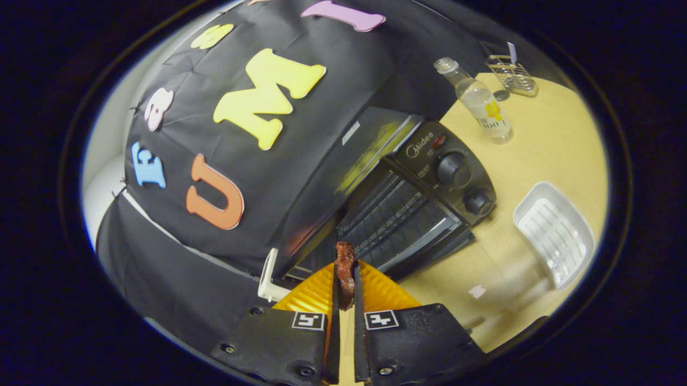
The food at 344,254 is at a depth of 13.7 centimeters.
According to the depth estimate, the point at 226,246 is 68.2 centimeters from the camera.
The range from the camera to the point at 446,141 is 13.4 centimeters.
